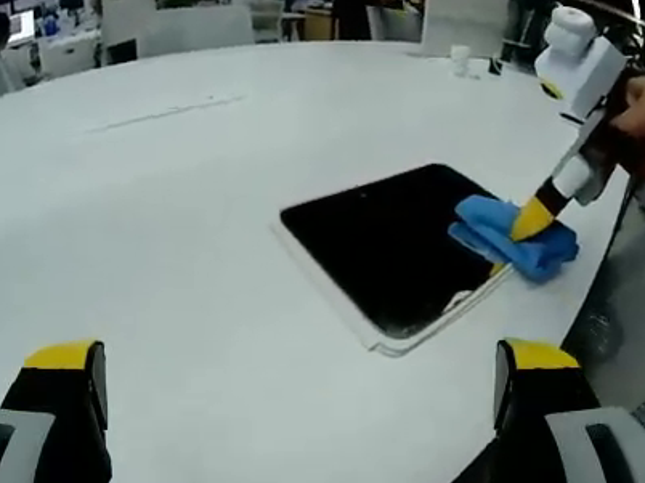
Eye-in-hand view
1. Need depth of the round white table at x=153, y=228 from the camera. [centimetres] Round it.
29 centimetres
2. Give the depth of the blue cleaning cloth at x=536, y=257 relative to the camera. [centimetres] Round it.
25 centimetres
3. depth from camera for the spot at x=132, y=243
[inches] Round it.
11 inches
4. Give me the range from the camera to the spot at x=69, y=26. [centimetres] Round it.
300 centimetres
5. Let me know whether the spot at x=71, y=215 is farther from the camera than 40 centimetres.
no
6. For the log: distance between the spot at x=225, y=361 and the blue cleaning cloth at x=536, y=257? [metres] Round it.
0.25 metres
